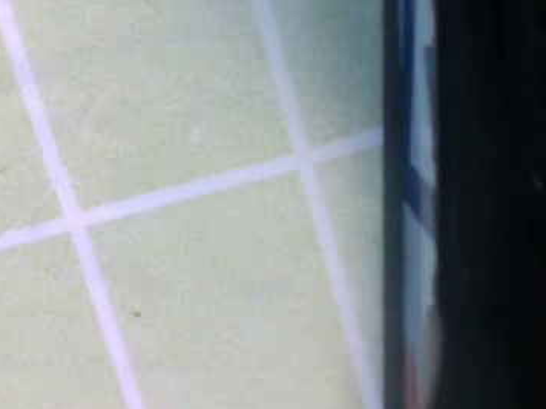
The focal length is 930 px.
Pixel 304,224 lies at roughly 154 mm from the camera.
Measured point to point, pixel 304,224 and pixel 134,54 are 39 mm apart.
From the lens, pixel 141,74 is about 150 mm away.
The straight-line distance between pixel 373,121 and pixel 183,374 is 54 mm.
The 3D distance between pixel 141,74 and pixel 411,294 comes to 57 mm.
